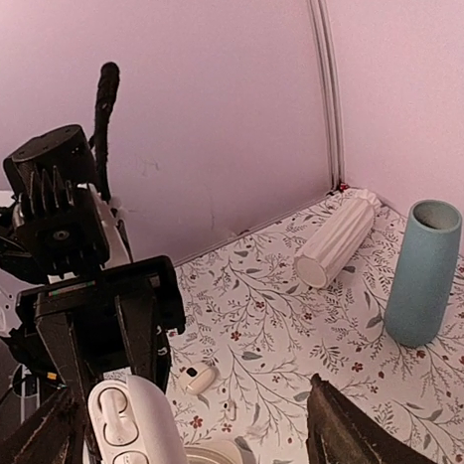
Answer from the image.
(1) In a swap of the earbud at column 120, row 430 and the teal vase, is the teal vase's trip across the image toward the left or right?
Solution: left
(2) If my eyes are on the teal vase and I'm where the camera is, should I glance right or left to spot the earbud at column 120, row 430?
Solution: left
(3) If the arm drove the camera straight at either of the teal vase or the earbud at column 120, row 430 at the same speed, which would leave less time to stop before impact?
Solution: the earbud
(4) Would it be incorrect to say the teal vase sits farther from the lens than the earbud at column 120, row 430?
Solution: no
